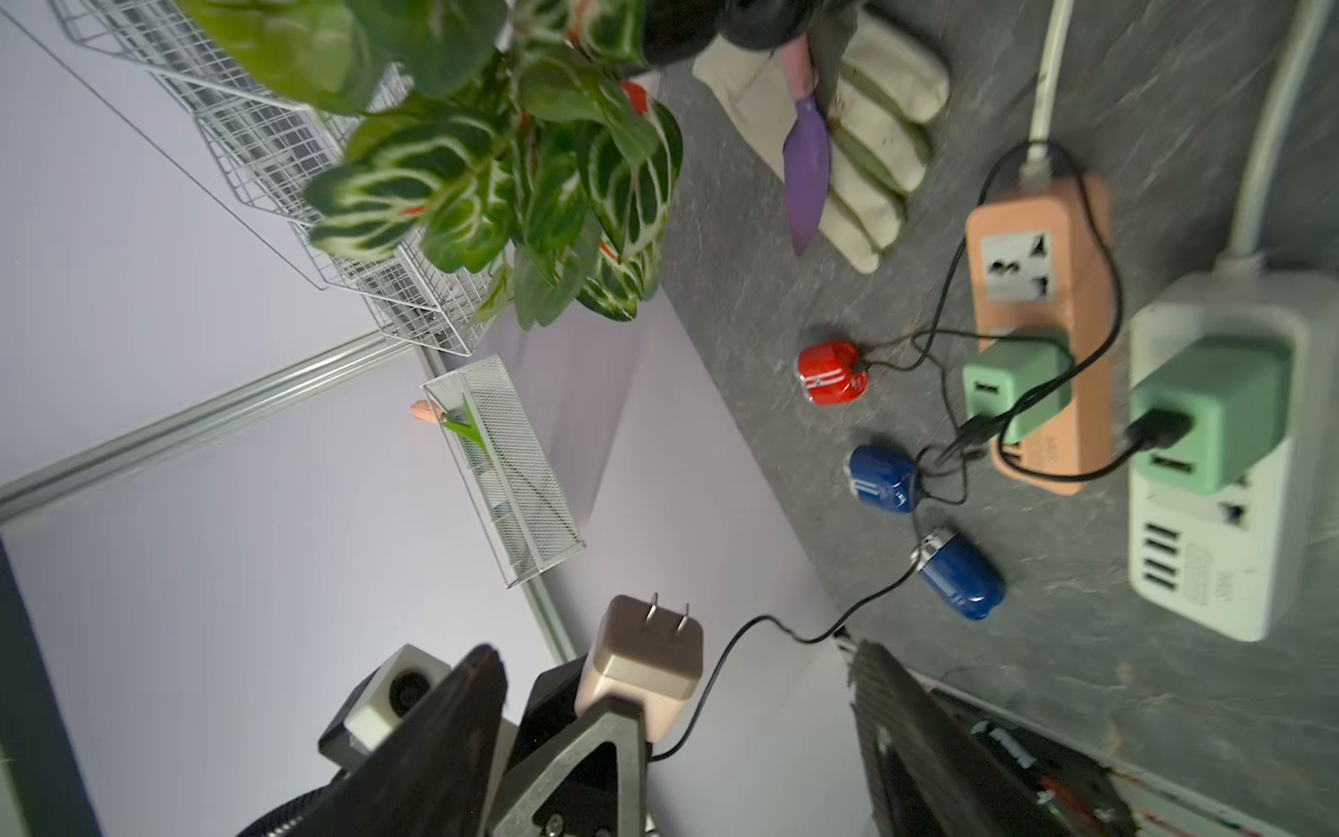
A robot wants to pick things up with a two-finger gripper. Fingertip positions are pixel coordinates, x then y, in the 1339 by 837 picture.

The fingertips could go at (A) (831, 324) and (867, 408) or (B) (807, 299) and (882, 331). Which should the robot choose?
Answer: A

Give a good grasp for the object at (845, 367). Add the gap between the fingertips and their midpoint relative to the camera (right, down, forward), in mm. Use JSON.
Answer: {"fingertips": [[830, 326], [860, 406]], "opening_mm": 75, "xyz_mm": [159, -34, 432]}

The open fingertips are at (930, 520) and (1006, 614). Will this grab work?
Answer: Yes

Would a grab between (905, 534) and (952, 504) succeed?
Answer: No

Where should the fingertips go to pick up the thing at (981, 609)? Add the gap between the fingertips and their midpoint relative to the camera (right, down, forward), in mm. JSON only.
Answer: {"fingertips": [[932, 517], [999, 615]], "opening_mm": 87, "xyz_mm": [252, 127, 403]}

